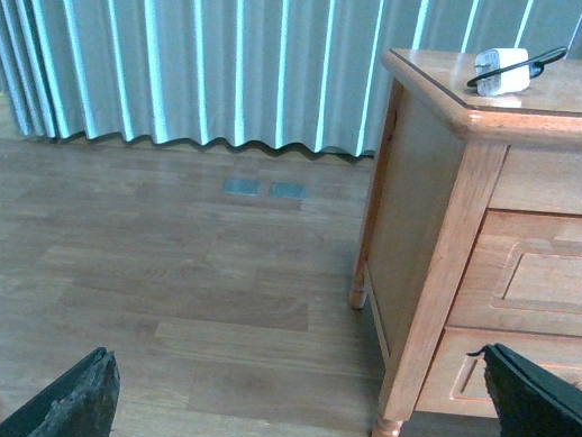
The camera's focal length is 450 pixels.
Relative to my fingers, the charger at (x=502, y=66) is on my right.
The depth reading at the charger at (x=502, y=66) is 40 cm.
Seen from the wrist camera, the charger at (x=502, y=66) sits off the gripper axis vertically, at 3 cm up.
